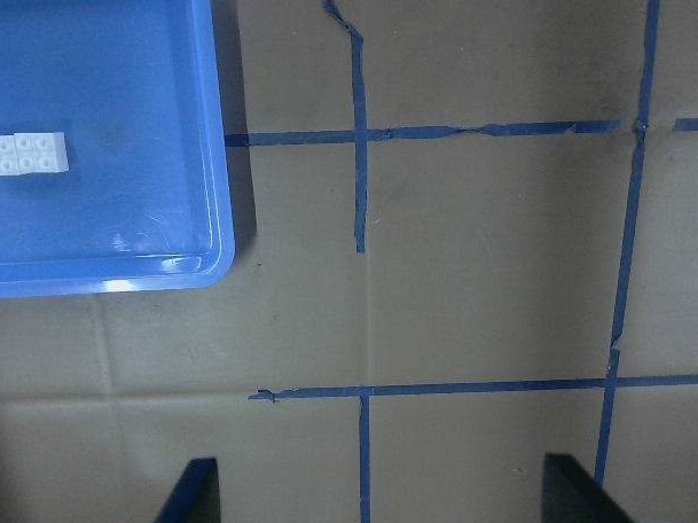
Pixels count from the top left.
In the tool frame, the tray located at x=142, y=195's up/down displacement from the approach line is 9.3 cm up.
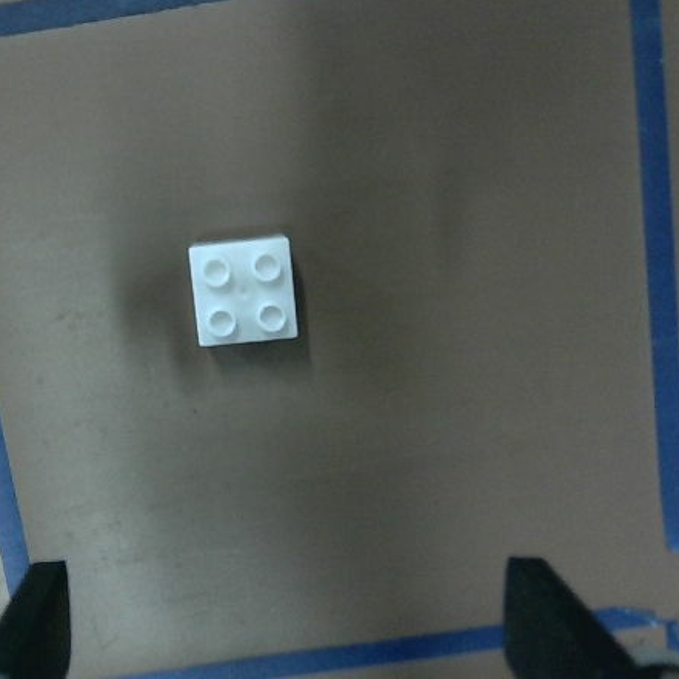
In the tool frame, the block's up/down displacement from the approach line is 5.6 cm up.
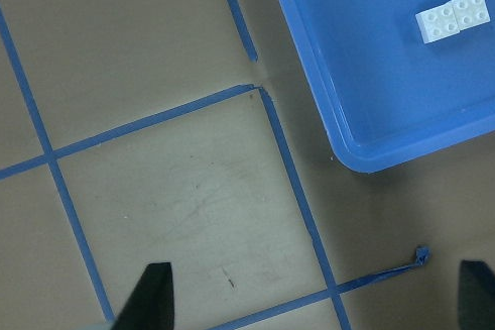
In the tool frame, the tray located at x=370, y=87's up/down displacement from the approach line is 3.1 cm up.
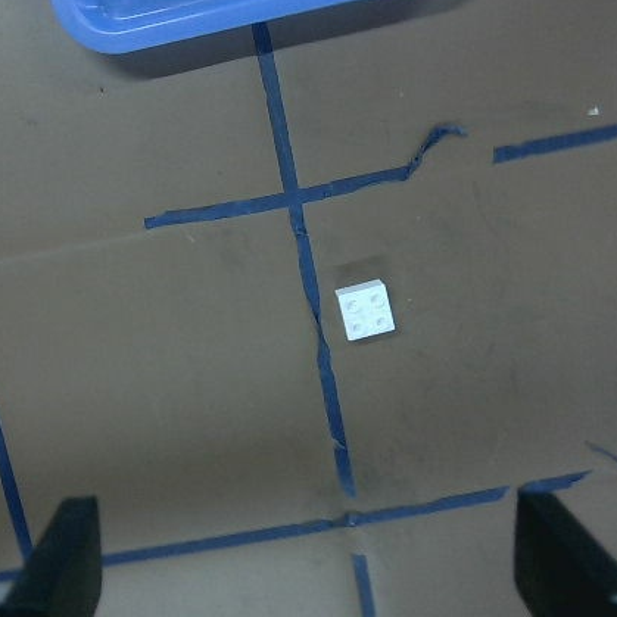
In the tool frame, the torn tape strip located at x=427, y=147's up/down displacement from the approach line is 10.1 cm up.
